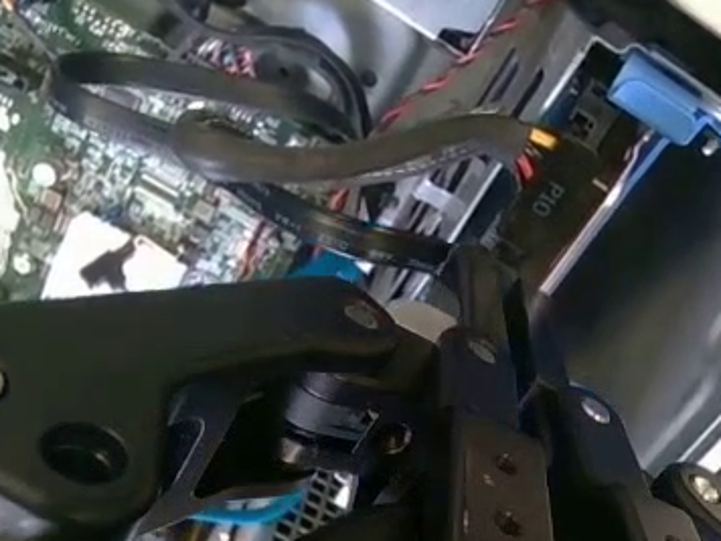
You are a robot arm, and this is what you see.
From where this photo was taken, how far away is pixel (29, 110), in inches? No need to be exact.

Approximately 12 in

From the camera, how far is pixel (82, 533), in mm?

Approximately 68 mm

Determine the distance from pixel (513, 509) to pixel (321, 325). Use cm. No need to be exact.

Approximately 4 cm

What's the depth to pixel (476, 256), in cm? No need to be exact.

Approximately 15 cm

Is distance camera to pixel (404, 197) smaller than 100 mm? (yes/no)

No

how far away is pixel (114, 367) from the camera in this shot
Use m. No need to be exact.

Approximately 0.08 m

